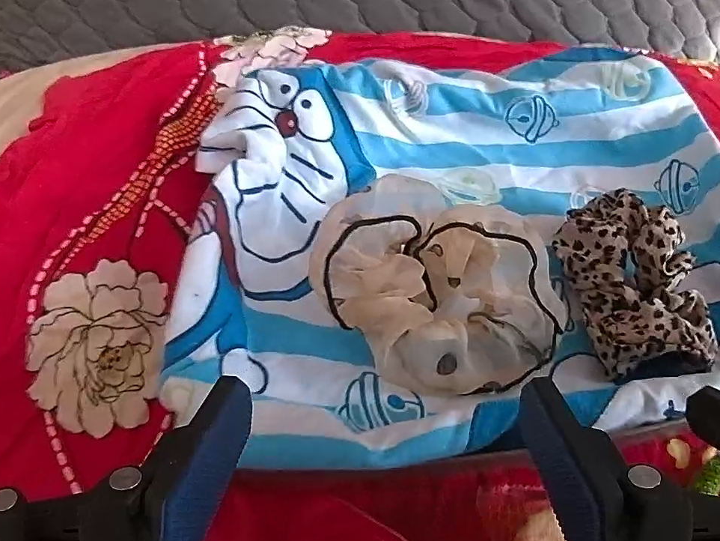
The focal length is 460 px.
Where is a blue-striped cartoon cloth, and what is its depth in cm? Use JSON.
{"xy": [472, 138], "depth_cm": 29.5}
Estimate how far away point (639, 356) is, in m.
0.17
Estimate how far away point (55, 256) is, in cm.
21.1
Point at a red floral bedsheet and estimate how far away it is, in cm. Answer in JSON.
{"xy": [8, 273], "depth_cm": 20.0}
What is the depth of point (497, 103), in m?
0.28
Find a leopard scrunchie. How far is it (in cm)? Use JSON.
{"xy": [633, 285], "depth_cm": 20.3}
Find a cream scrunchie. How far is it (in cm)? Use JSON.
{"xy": [442, 303], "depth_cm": 19.0}
